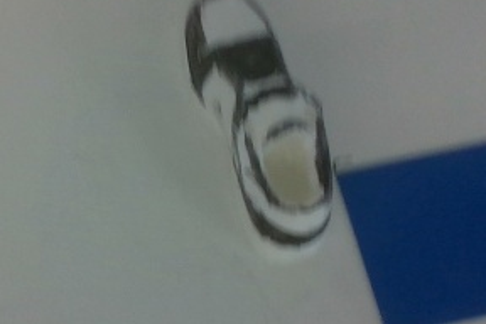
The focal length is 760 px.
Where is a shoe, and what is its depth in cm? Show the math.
Position in the image: (267, 112)
Opposite edges: (227, 133), (313, 96)
Size in pixels = sqrt((313 - 227)^2 + (133 - 96)^2) = 94 px
True size: about 4.7 cm
Depth = focal length * true size / size in pixels = 760 * 4.7 / 94 = 38.0 cm
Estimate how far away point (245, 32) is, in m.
0.417
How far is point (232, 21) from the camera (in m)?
0.426
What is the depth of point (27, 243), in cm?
42.7
